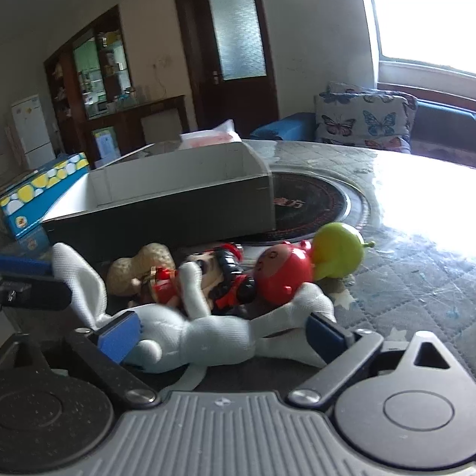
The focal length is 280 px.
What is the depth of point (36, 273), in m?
0.161
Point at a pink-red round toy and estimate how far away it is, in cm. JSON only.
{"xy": [284, 267], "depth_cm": 20.1}
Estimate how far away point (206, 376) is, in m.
0.183
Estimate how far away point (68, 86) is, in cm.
340.6
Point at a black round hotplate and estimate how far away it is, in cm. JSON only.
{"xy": [307, 202], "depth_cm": 38.6}
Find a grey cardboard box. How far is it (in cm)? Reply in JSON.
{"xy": [181, 197], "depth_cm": 28.9}
